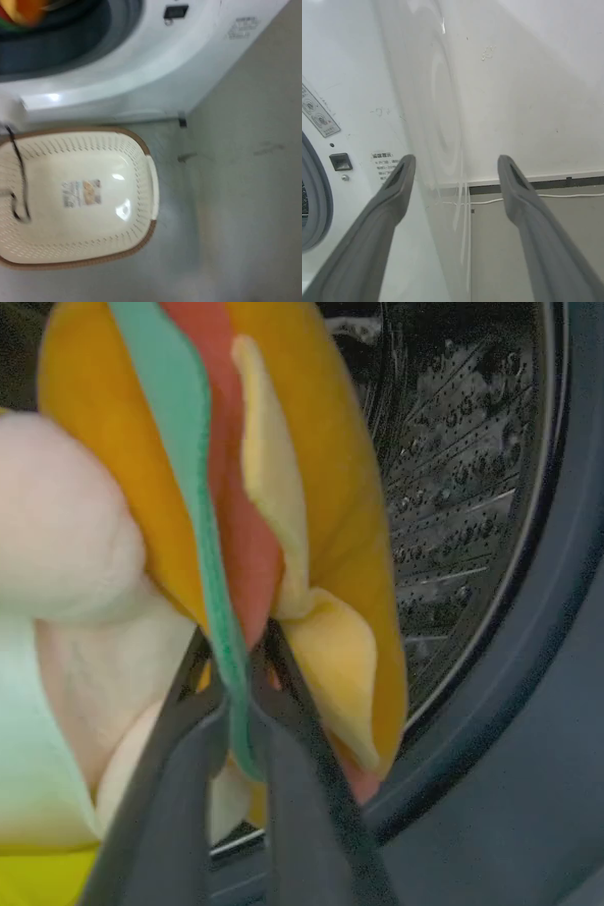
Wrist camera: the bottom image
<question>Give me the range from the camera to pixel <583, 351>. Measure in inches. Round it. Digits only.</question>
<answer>5</answer>
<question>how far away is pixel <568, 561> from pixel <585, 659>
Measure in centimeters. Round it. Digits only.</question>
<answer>3</answer>
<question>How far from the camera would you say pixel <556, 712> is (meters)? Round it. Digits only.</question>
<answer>0.15</answer>
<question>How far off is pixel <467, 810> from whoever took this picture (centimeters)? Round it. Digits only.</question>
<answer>17</answer>
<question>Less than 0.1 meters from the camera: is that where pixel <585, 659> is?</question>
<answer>No.</answer>
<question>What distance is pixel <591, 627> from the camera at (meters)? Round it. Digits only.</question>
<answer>0.15</answer>
